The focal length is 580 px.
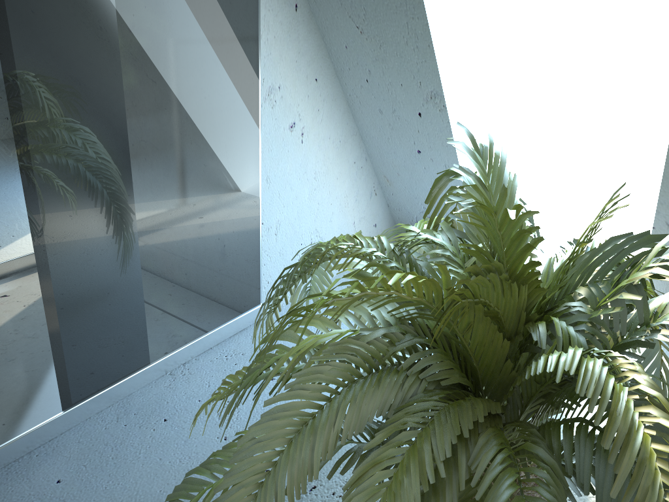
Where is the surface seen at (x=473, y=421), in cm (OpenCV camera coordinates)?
(21, 26, 87)

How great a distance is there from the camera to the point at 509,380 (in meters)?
0.94

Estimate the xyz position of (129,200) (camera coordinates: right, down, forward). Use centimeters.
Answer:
(-53, -13, 150)

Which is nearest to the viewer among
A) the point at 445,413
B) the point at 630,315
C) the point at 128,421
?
the point at 445,413

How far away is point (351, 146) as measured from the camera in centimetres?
228

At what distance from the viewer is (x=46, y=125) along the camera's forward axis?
127cm

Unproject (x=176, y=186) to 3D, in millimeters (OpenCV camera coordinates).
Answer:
(-440, -180, 1617)

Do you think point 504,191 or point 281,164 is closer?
point 504,191

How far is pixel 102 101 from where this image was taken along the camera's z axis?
1.36 metres

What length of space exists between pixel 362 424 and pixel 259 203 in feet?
3.90

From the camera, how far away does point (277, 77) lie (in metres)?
1.83

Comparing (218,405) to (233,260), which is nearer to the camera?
(218,405)

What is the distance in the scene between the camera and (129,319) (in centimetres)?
161

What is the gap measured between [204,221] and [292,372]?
0.82m

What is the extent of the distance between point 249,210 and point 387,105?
0.63m

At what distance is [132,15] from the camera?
1.37m

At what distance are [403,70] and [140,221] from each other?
3.15 feet

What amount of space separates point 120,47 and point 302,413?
997mm

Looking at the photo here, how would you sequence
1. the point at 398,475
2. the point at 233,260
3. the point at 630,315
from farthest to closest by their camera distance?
1. the point at 233,260
2. the point at 630,315
3. the point at 398,475

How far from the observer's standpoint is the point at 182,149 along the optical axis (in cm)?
160

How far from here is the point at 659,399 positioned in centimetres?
64

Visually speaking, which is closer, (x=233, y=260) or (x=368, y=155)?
(x=233, y=260)

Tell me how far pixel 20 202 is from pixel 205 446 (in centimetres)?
75
